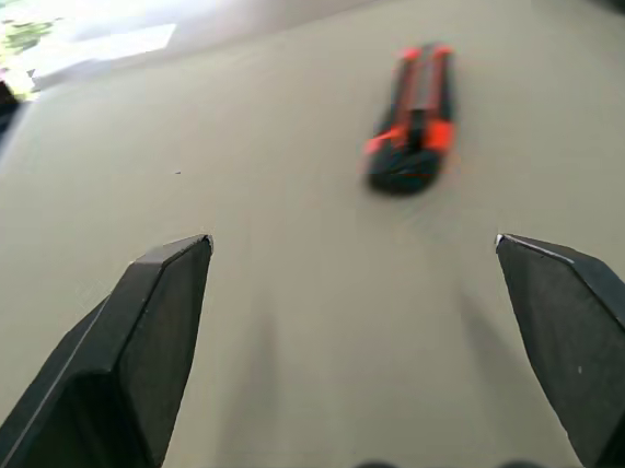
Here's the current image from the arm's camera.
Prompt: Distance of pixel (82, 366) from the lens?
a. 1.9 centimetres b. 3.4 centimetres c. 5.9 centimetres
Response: c

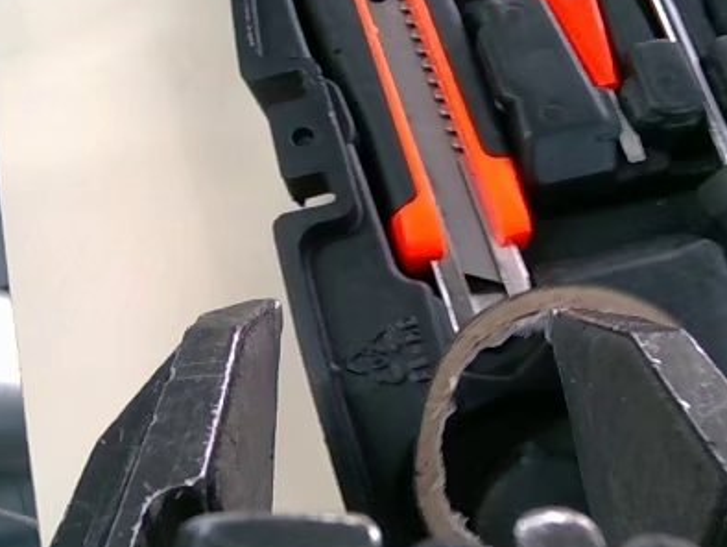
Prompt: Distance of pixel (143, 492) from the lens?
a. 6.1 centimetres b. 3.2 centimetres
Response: a

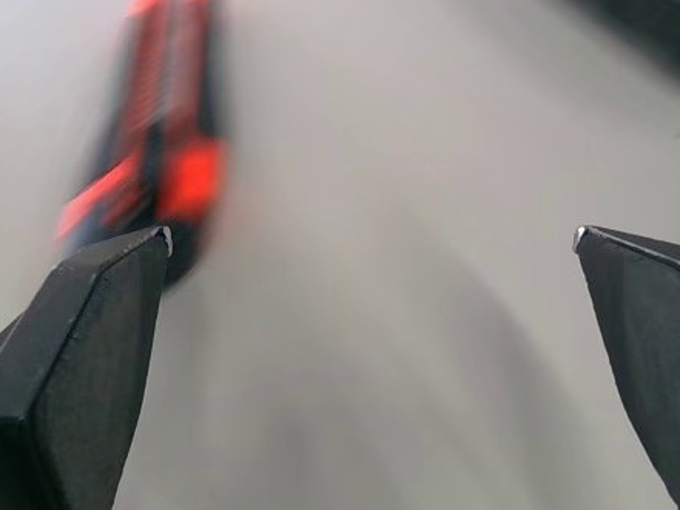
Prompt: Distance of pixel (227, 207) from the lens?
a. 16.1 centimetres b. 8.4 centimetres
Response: a

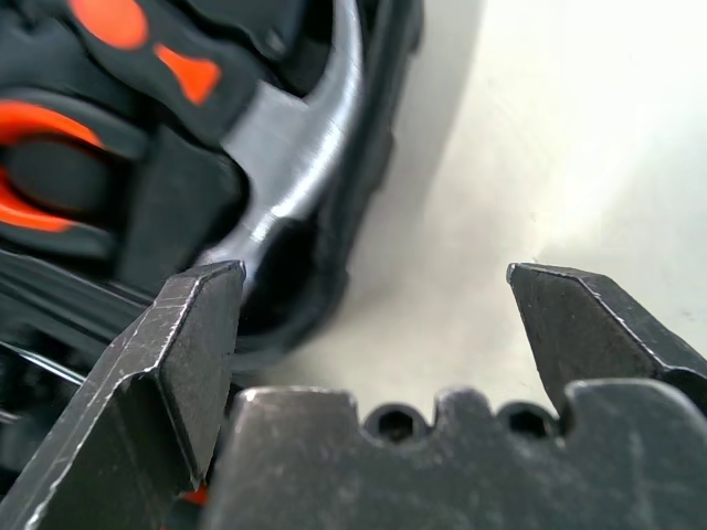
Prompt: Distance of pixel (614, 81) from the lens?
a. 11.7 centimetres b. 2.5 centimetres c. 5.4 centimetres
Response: a

